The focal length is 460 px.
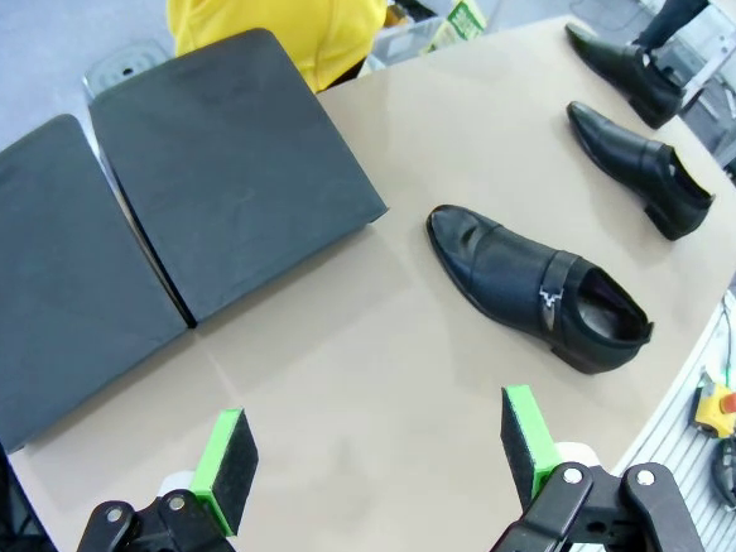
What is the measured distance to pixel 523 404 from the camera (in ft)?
0.405

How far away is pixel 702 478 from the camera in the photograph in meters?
0.598

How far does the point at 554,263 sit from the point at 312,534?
35.4 cm

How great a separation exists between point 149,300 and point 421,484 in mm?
303

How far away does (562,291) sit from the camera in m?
0.424

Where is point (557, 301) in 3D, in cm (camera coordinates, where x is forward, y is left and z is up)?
(42.6, -18.7, -2.5)

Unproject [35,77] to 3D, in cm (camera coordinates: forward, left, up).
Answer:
(152.9, 148.8, 89.0)

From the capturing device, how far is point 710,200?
0.529 m

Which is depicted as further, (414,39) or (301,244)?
(414,39)

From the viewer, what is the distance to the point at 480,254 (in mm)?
477

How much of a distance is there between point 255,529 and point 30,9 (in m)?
2.756

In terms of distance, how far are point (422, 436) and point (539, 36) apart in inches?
29.26

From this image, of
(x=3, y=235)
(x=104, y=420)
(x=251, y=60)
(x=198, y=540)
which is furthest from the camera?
(x=251, y=60)

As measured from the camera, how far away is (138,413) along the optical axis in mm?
384

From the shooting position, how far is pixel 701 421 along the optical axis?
0.606 m

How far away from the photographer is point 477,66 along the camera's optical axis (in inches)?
26.17

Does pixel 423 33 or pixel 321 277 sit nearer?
pixel 321 277

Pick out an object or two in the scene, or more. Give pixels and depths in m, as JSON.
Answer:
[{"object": "shoe", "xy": [538, 292], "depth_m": 0.439}, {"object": "stand", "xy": [230, 173], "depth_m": 0.404}]
